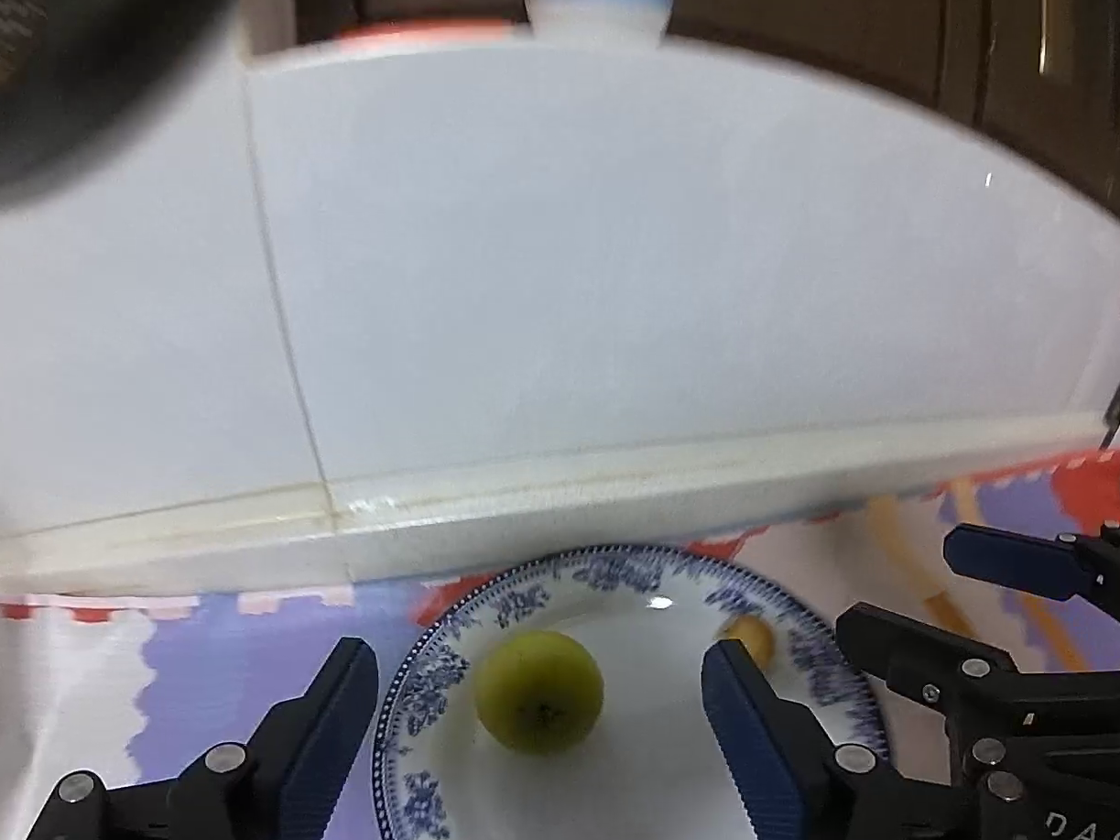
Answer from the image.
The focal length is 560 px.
(1) What's the distance to the small yellow fruit located at (762, 638) from the camera position? In centimeters, please. A rough figure will do. Just the number.
Solution: 23
(2) will need to grip the small green fruit located at (538, 691), how wide is it
In centimeters, please. A rough figure will do. Just the number.
Solution: 5
(3) From this vantage point, how far off is the small green fruit located at (538, 691)? In centimeters, please. A rough figure will do. Just the number.
Solution: 19
